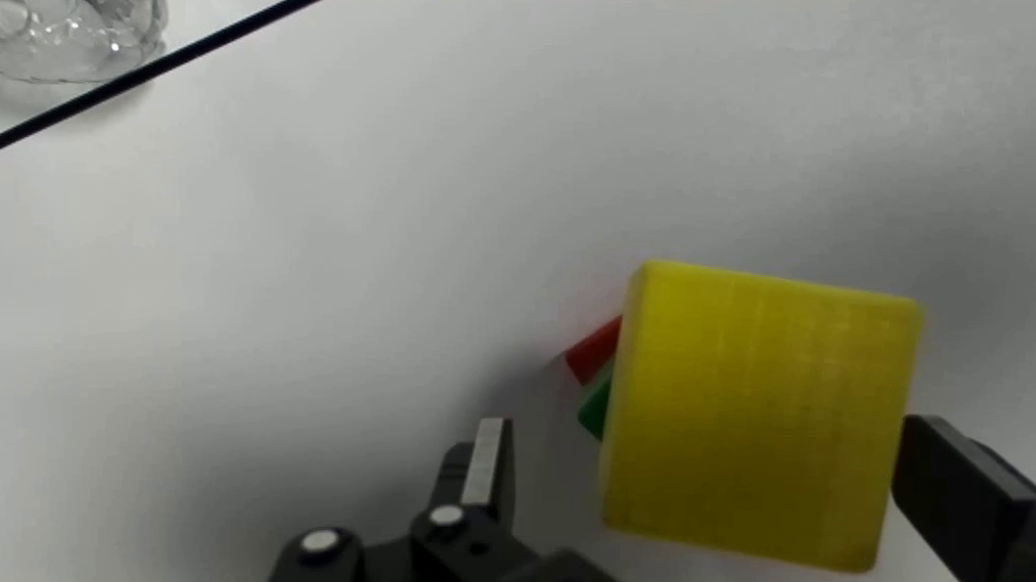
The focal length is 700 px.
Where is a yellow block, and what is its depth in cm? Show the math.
Location: (760, 416)
Edge pixels: (729, 551), (778, 278)
Apparent size = √((778 − 729)² + (551 − 278)²) = 277 px
Physical size ≈ 5.5 cm
Distance = focal length × physical size / apparent size = 700 × 5.5 / 277 = 13.9 cm
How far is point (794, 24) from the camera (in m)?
0.261
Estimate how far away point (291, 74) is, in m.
0.274
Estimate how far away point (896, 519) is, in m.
0.272
